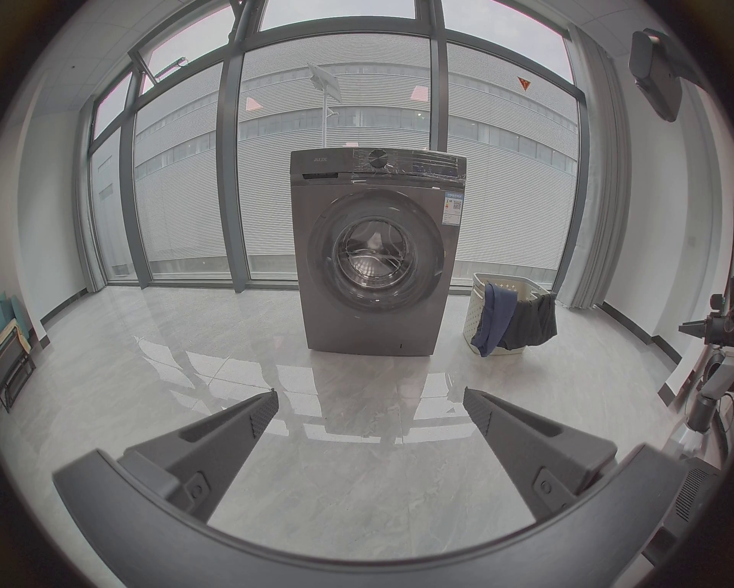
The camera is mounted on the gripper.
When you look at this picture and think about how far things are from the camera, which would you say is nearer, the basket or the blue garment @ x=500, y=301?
Looks like the blue garment.
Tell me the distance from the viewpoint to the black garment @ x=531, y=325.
0.733 metres.
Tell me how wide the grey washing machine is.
Probably around 0.578 metres.
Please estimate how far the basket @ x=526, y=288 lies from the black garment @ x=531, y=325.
About 0.296 metres apart.
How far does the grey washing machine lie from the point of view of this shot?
0.634 metres, roughly.
